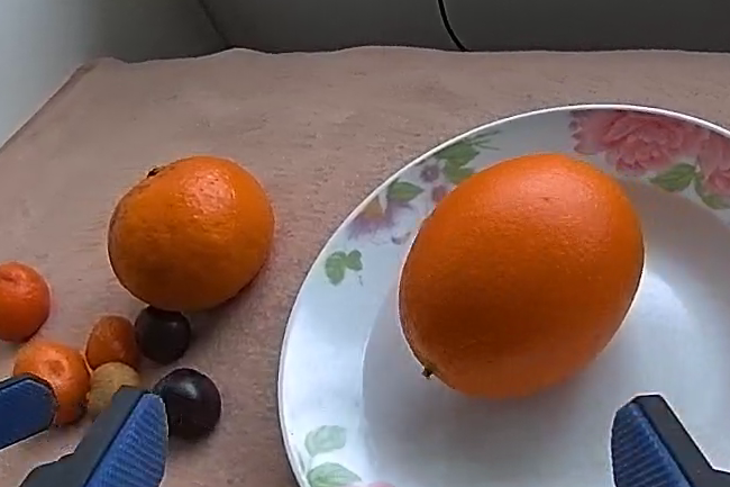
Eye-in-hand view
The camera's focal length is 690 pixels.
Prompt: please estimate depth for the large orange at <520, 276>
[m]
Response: 0.169 m.

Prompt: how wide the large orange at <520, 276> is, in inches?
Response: 2.4 in.

